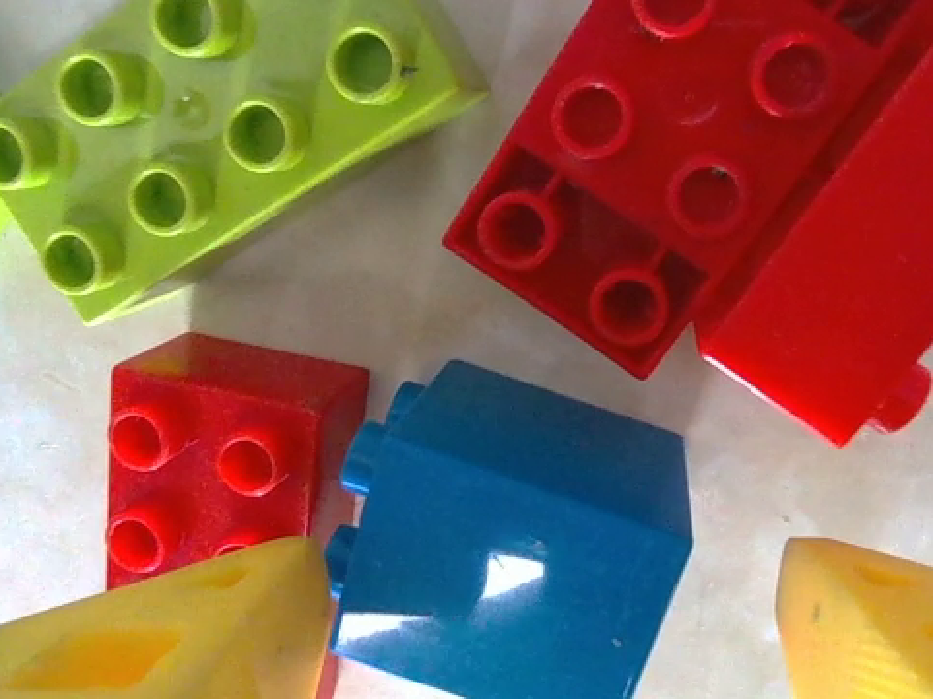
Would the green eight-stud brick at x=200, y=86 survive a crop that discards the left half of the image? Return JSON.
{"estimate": "no"}
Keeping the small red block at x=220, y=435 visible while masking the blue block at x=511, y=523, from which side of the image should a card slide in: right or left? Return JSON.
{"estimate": "right"}
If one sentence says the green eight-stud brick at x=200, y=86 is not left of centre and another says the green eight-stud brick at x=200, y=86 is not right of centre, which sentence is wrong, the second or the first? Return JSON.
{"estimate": "the first"}
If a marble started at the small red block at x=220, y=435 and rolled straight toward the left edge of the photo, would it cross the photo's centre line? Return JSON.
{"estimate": "no"}
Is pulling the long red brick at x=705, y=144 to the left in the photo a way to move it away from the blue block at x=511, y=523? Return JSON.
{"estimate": "no"}
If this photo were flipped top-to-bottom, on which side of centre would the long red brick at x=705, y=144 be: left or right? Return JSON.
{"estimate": "right"}
